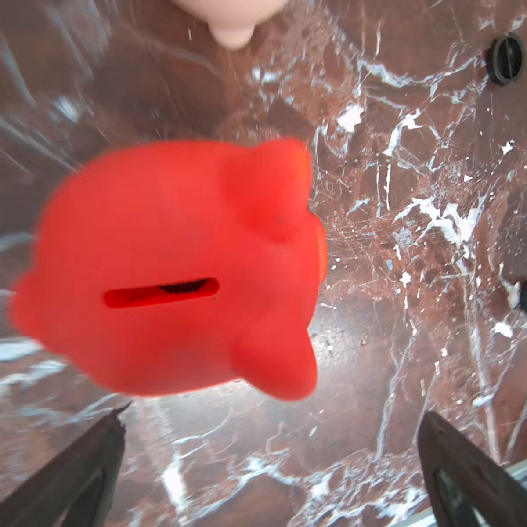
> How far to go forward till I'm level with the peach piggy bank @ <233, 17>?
11.6 cm
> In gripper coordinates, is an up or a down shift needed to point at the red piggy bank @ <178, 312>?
up
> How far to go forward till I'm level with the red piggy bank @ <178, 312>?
1.4 cm
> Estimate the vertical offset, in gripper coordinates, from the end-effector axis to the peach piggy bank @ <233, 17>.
12.3 cm up
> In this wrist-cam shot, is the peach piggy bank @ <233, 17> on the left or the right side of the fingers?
left
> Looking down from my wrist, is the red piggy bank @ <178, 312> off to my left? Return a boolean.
true
